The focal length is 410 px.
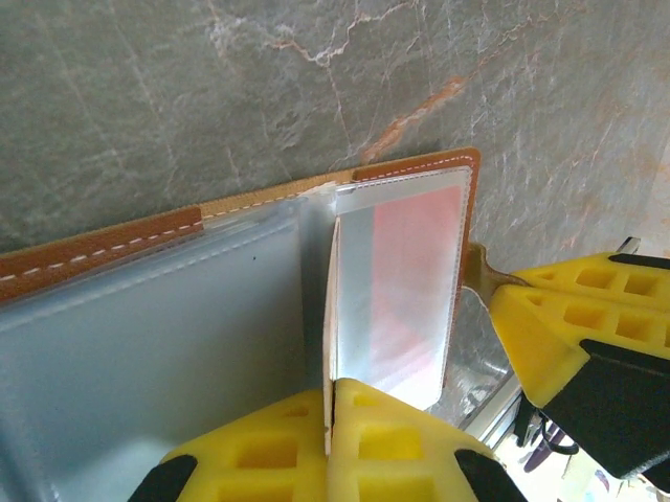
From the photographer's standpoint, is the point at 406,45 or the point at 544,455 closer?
the point at 406,45

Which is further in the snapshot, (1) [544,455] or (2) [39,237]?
(1) [544,455]

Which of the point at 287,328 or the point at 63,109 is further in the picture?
the point at 287,328

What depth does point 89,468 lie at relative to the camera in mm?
76

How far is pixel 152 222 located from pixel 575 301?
12.6 cm

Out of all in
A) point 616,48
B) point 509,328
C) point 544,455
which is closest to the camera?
point 509,328

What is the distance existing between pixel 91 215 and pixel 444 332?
0.419 ft

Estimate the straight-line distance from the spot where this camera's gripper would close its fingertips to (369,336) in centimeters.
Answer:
3.5

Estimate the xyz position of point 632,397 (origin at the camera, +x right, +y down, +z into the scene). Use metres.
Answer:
(0.084, 0.040, 0.113)

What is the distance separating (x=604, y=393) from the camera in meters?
0.12

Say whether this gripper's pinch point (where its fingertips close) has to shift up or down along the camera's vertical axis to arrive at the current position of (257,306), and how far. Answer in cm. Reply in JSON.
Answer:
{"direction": "up", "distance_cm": 2.2}

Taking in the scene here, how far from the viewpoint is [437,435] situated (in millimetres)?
67

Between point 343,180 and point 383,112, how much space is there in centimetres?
2.3

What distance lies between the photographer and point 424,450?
0.215ft

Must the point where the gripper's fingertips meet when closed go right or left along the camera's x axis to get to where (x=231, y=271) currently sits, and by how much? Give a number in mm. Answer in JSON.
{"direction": "left", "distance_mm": 21}

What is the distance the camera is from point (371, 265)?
4.56 inches

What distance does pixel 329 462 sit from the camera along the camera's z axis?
0.06 m

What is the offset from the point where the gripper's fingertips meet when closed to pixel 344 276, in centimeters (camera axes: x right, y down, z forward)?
(0.3, -2.8, 1.7)

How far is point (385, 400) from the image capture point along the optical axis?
0.08 m

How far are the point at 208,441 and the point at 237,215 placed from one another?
4.3cm

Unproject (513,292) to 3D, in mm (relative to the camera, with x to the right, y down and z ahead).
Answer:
(63, 14, 140)

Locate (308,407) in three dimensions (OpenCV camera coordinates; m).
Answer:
(-0.004, 0.030, 0.078)

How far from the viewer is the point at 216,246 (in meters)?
0.08

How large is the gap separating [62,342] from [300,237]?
2.00 inches

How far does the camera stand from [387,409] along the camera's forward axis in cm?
7.6

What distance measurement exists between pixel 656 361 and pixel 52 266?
0.14m

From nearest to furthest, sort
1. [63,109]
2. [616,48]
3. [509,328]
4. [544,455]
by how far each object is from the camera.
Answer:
[63,109] → [509,328] → [616,48] → [544,455]
